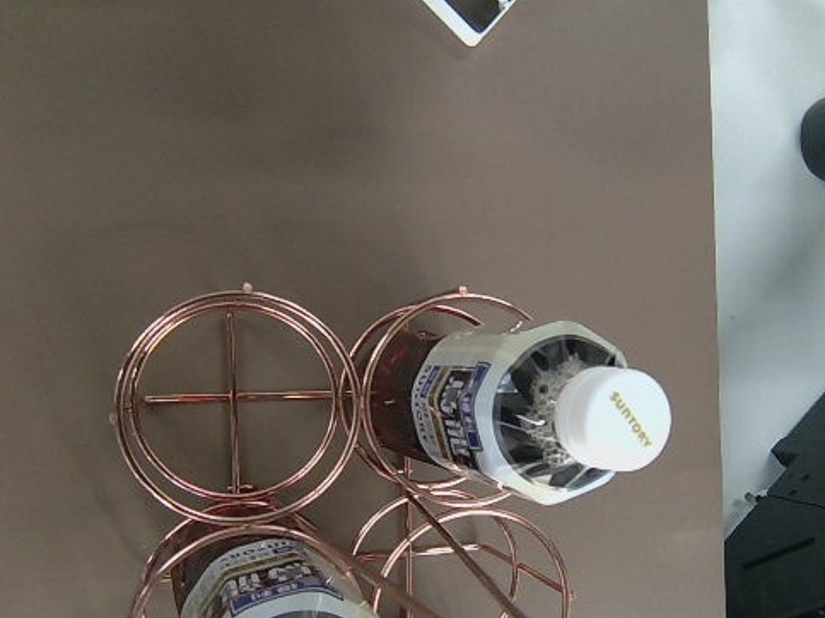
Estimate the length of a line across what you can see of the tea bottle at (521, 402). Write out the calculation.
Real span ≈ 5.6 cm
Edges: (495, 481), (549, 323)
Span in pixels = √((549 − 495)² + (481 − 323)²) = 167 px
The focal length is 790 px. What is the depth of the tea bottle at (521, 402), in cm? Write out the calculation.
Distance = focal length × real span ÷ span in pixels = 790 × 5.6 ÷ 167 = 26.5 cm
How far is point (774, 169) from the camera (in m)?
0.623
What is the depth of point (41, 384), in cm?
37.1
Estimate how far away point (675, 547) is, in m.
0.488
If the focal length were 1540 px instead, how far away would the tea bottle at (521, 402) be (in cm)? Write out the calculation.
Distance = focal length × real span ÷ span in pixels = 1540 × 5.6 ÷ 167 = 51.6 cm
